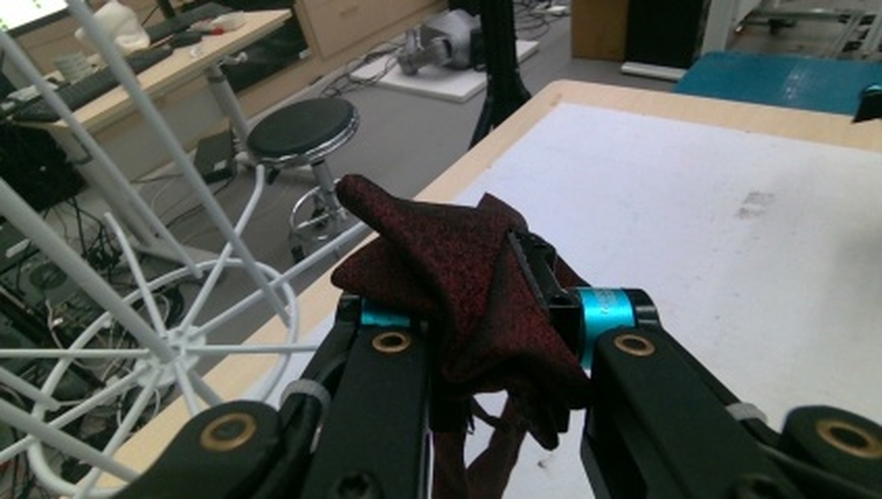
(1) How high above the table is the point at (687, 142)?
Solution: ~0.0 cm
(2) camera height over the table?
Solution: ~33.1 cm
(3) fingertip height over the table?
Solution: ~24.8 cm
